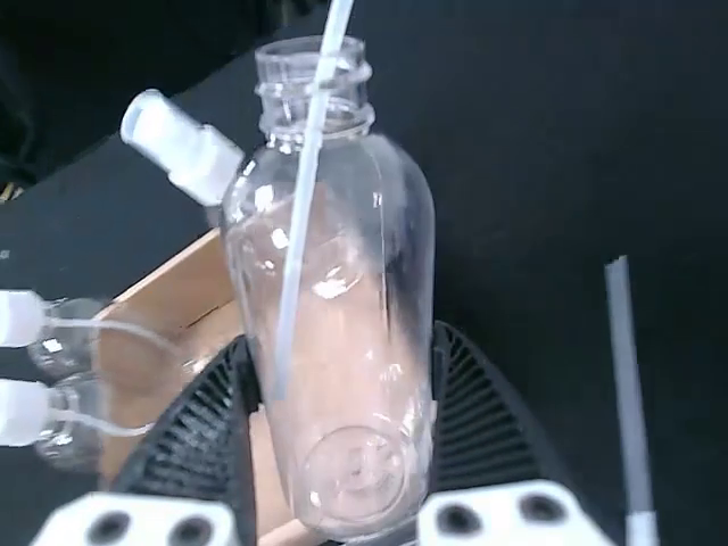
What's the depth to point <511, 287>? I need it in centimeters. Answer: roughly 24.4 centimeters
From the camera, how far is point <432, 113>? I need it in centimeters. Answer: roughly 29.6 centimeters
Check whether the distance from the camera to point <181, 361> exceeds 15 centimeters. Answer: yes
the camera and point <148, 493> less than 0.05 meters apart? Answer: no
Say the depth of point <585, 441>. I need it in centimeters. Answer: roughly 21.1 centimeters
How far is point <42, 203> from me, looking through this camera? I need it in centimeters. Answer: roughly 43.8 centimeters
